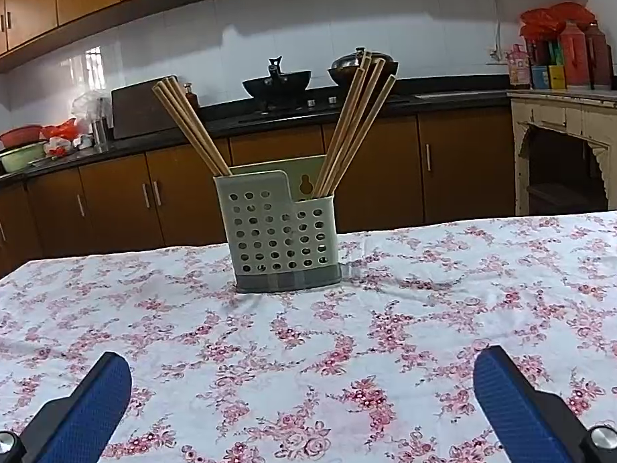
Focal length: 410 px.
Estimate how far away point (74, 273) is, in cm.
62.7
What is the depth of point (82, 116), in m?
2.129
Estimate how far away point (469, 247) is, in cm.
53.5
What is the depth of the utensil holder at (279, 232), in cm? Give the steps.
Real size ~ 12.4 cm
Edges: (226, 233), (334, 219)
Size in pixels = sqrt((334 - 226)**2 + (233 - 219)**2) = 109 px
Distance from the camera = focal length * real size / size in pixels = 410 * 12.4 / 109 = 46.6 cm
